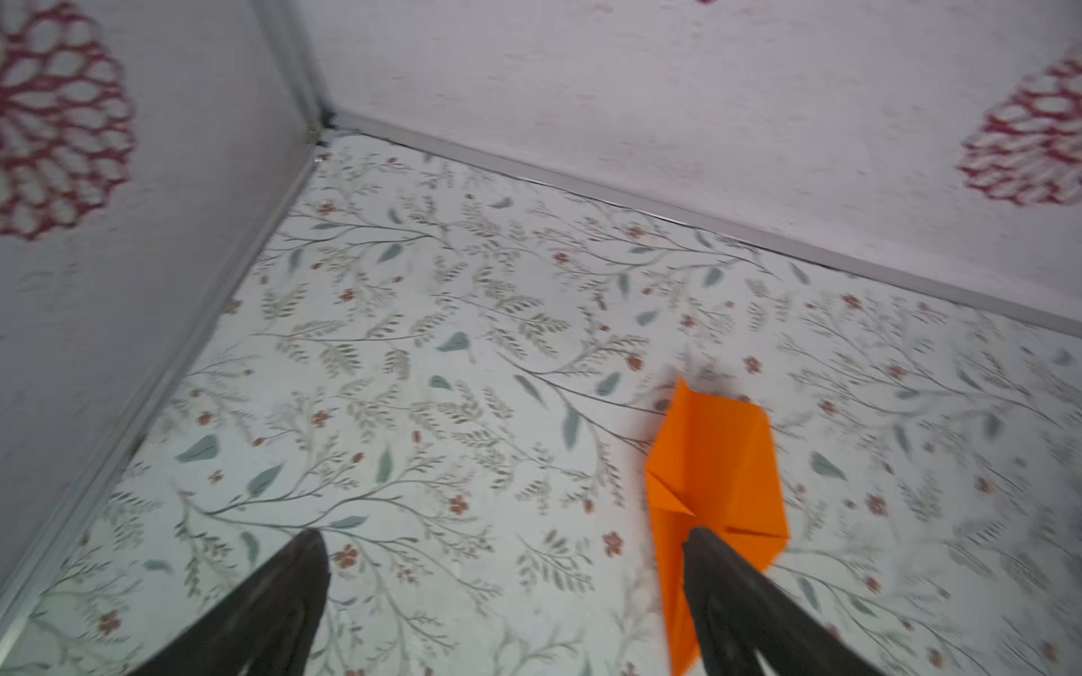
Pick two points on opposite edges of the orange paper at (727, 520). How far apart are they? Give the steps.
True size ≈ 10.7 cm
Edge pixels: (653, 531), (784, 513)
Apparent size = √((784 − 653)² + (531 − 513)²) = 132 px
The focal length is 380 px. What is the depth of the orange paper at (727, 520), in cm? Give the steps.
Depth = focal length × true size / apparent size = 380 × 10.7 / 132 = 30.8 cm
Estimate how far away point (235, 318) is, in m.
0.36
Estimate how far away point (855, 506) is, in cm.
32.5
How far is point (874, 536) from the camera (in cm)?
31.7
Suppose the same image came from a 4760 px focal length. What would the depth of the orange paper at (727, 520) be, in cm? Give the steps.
Depth = focal length × true size / apparent size = 4760 × 10.7 / 132 = 385.8 cm
